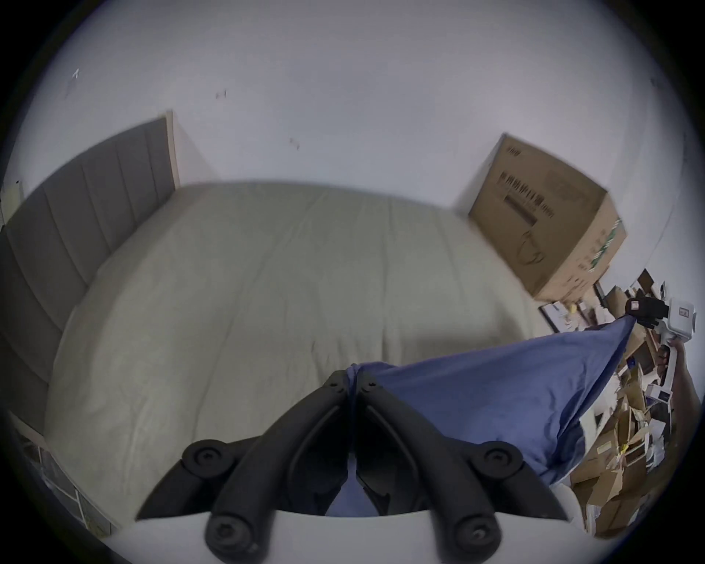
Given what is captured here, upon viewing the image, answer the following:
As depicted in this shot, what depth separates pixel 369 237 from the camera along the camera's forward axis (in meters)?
0.606

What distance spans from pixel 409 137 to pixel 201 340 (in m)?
0.979

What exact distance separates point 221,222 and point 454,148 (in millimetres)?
987

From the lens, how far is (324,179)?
850 mm

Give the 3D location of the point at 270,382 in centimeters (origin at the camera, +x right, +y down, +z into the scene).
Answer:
(-12.8, 15.5, 28.3)

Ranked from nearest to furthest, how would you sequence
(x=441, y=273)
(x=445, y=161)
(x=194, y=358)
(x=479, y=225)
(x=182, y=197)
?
(x=194, y=358)
(x=441, y=273)
(x=182, y=197)
(x=445, y=161)
(x=479, y=225)

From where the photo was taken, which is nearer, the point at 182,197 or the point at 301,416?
the point at 301,416

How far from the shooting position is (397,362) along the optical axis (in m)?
0.348

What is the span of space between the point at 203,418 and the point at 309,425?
29.9 centimetres

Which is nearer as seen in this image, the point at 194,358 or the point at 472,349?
the point at 194,358

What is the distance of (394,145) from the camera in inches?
29.69

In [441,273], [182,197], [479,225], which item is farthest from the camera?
[479,225]

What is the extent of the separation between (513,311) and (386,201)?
64.4 centimetres

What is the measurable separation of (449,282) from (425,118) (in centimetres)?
69.7

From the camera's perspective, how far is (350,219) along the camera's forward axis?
0.659 m

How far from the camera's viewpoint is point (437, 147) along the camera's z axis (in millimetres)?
756

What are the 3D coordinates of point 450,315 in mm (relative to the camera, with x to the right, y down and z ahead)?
(228, 77, 449)

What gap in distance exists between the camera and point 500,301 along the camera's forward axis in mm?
530

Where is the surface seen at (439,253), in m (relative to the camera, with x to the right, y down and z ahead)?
(0.278, -0.094, 0.628)

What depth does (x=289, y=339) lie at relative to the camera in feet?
1.120

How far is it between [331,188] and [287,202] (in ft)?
0.767

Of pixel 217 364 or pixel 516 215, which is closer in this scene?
pixel 217 364

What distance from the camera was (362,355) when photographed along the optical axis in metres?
0.347
